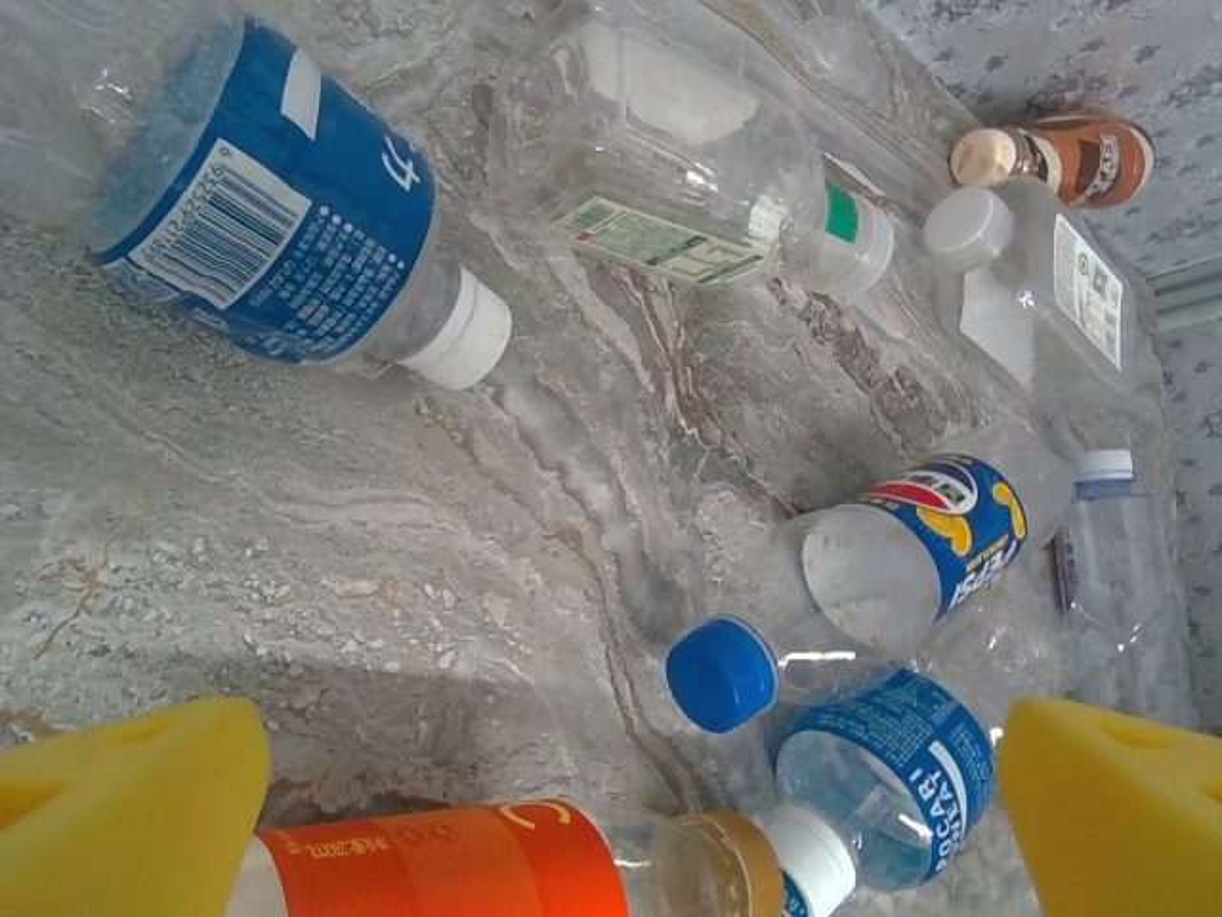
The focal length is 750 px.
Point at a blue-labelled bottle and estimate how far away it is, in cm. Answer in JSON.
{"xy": [226, 182], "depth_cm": 13.1}
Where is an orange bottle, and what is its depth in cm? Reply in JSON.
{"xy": [1093, 157], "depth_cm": 45.3}
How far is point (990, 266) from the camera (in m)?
0.377
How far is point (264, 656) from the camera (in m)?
0.181
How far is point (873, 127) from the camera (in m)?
0.397
